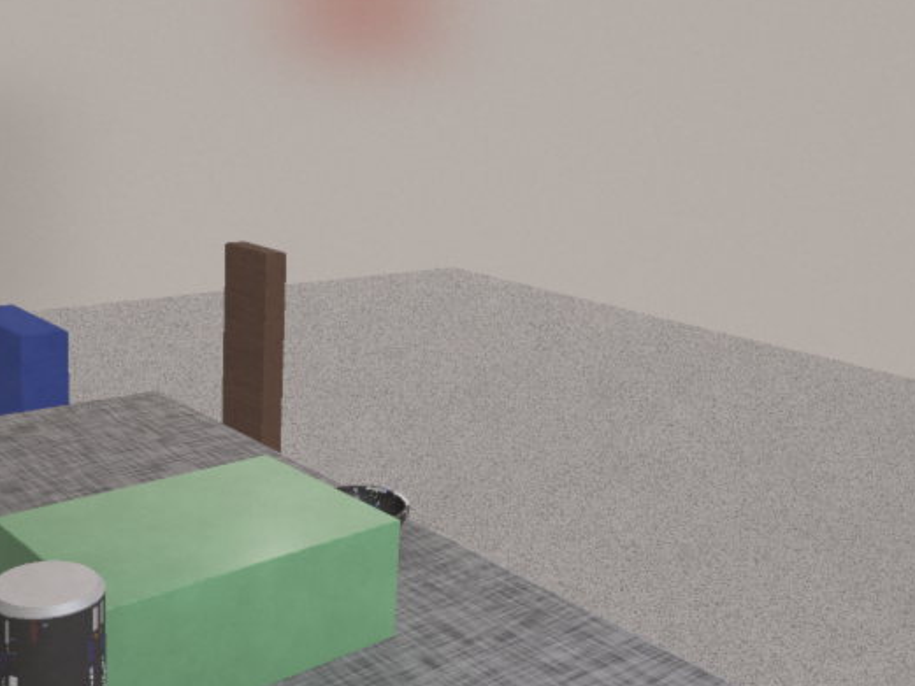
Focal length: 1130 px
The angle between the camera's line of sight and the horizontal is 14°.
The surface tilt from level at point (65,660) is 90°.
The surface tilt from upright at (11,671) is 0°.
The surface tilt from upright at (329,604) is 0°.
